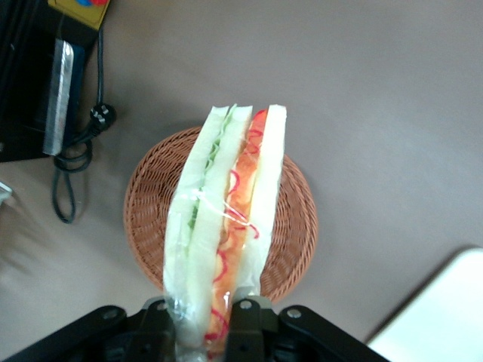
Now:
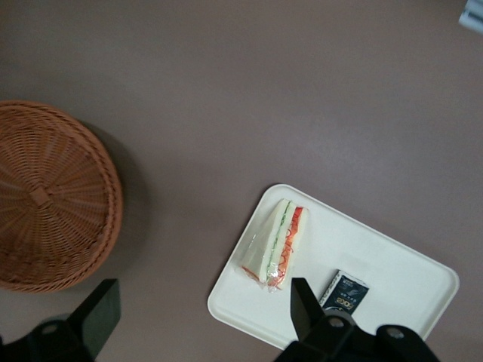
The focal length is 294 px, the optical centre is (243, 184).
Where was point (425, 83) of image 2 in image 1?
out of view
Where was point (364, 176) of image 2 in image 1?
out of view
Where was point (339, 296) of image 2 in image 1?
out of view
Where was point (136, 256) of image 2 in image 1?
[299, 289]
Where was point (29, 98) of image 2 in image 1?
hidden
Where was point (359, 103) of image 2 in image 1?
out of view
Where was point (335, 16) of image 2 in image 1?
out of view
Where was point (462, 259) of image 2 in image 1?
out of view
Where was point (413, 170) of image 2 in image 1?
out of view
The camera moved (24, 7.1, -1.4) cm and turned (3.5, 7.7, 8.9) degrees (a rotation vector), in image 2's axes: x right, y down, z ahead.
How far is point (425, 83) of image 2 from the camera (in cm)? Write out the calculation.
In image 1: out of view, so can't triangulate
Depth ≈ 45.9 cm
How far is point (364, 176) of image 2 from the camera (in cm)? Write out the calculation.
In image 1: out of view, so can't triangulate
Depth ≈ 48.0 cm
